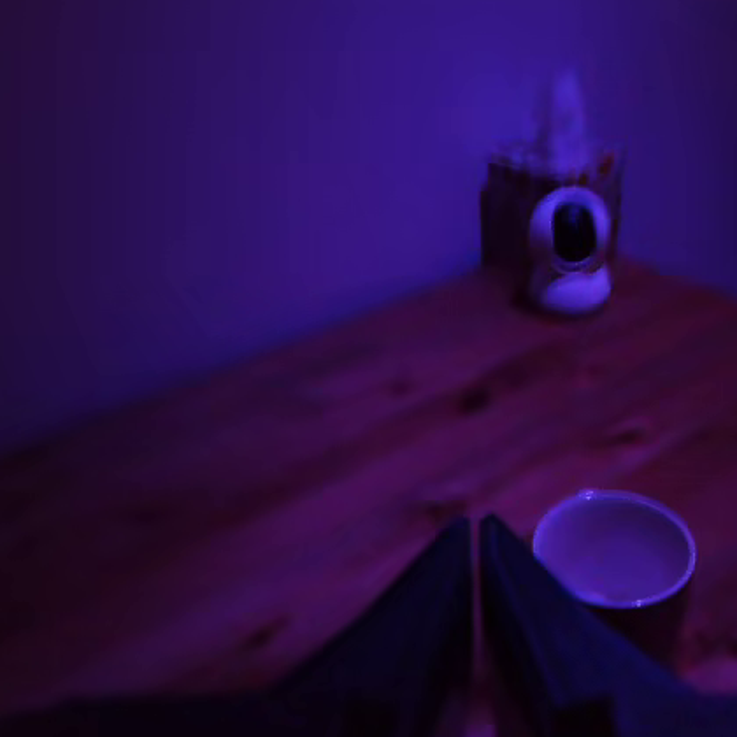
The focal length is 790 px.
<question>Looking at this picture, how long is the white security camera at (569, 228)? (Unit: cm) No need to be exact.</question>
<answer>About 12cm</answer>
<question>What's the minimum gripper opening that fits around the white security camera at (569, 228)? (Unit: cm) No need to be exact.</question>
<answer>About 8cm</answer>
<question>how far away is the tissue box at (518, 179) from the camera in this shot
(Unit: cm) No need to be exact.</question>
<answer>About 83cm</answer>
